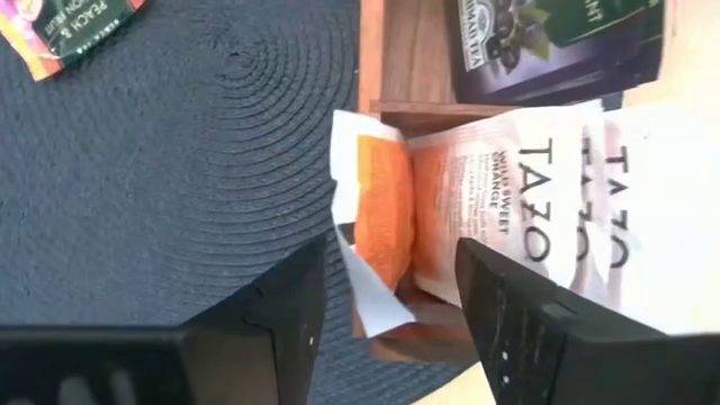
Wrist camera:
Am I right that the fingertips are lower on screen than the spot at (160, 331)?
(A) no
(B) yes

(A)

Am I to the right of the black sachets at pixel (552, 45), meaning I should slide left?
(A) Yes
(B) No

(B)

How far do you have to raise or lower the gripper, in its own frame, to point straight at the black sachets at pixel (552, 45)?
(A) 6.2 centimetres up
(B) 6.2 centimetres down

(A)

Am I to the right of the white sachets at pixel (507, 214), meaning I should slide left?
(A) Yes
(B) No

(B)

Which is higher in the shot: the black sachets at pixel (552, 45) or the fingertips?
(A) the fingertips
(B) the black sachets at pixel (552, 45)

(B)

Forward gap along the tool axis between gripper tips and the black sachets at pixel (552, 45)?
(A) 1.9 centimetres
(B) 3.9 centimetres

(B)

